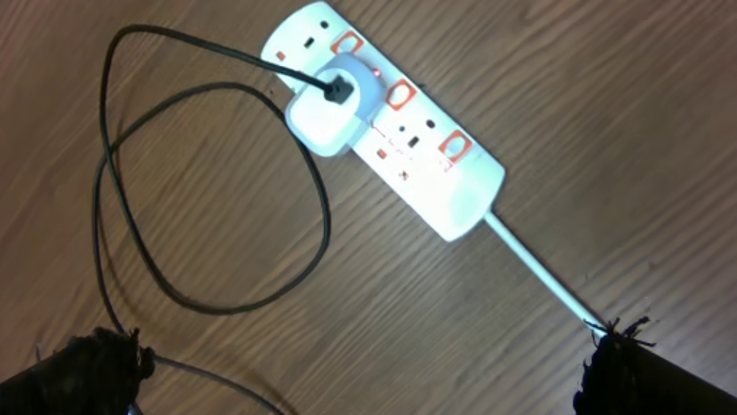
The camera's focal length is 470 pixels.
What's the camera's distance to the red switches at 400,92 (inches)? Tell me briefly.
Somewhere near 13.1 in.
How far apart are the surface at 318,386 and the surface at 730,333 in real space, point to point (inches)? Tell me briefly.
12.0 in
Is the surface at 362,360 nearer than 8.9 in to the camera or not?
No.
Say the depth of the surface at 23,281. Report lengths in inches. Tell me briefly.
Roughly 18.4 in from the viewpoint.
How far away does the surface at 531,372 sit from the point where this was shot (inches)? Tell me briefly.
14.0 in or so.
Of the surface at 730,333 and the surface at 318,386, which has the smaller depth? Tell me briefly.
The surface at 730,333, I think.
